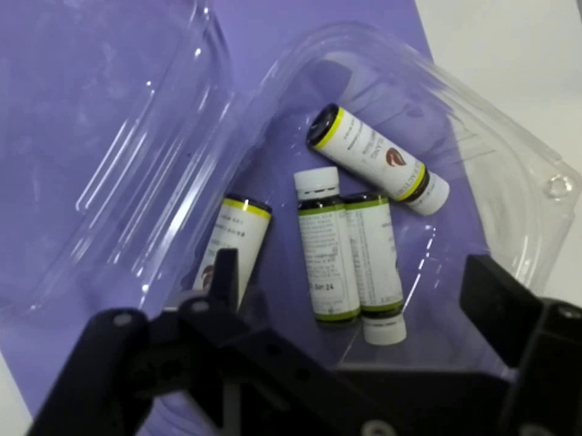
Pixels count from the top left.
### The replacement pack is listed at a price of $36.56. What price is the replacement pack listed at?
$36.56

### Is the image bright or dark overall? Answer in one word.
Bright

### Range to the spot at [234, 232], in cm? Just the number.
20.2

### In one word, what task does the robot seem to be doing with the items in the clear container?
Picking

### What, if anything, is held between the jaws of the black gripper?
The gripper does not appear to be holding anything.

